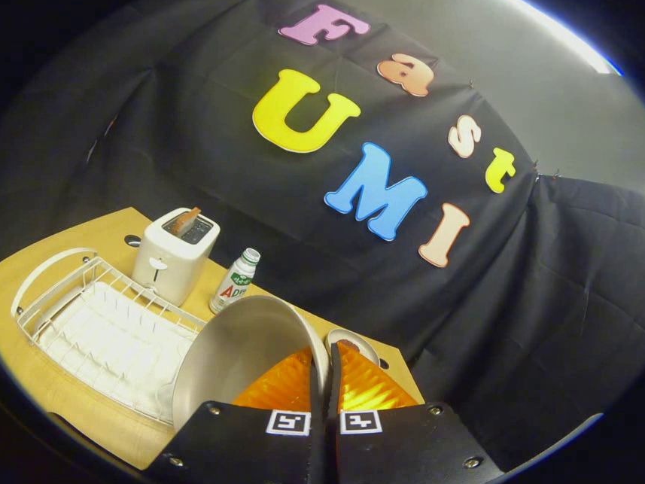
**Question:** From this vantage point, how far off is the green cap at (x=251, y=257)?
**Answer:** 46.0 centimeters.

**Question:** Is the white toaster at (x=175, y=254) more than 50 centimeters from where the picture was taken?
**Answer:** No.

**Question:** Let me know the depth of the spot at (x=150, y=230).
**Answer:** 35.9 centimeters.

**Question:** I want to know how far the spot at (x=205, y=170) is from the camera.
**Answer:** 71.7 centimeters.

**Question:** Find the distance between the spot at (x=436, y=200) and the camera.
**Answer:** 92.0 centimeters.

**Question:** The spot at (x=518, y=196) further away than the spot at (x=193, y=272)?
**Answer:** Yes.

